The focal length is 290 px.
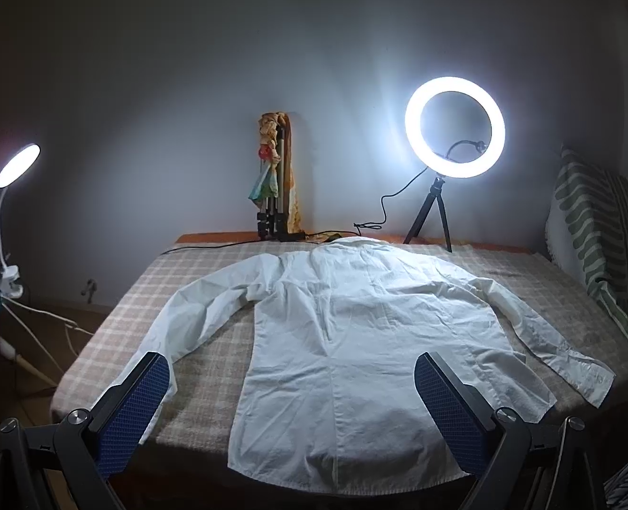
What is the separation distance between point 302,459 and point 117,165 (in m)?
0.864

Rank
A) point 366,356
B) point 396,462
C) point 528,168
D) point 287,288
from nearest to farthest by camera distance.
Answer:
1. point 396,462
2. point 366,356
3. point 287,288
4. point 528,168

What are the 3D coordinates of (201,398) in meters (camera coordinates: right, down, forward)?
(-0.136, 0.177, 0.304)

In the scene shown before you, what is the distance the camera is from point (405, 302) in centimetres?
47.7

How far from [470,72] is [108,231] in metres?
1.171

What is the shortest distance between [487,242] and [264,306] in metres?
0.680

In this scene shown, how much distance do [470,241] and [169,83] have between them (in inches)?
36.80

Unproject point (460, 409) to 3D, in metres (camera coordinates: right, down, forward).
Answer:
(0.049, 0.050, 0.077)

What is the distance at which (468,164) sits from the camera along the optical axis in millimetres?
567

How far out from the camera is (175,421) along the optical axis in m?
0.265

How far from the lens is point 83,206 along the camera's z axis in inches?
29.00

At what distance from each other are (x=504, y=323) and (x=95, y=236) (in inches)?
46.11

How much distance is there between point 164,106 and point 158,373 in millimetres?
757

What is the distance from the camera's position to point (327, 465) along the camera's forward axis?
0.753 feet

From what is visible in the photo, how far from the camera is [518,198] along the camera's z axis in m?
0.682

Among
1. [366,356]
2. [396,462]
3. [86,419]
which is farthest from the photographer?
[366,356]

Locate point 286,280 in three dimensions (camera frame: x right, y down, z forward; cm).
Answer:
(-4.9, 4.6, 51.9)

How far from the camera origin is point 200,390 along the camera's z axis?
0.316 metres

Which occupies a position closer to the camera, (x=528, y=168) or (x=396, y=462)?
(x=396, y=462)

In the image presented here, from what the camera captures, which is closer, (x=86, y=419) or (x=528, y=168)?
(x=86, y=419)

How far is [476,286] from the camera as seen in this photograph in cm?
51.2

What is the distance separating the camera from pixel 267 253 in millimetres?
614
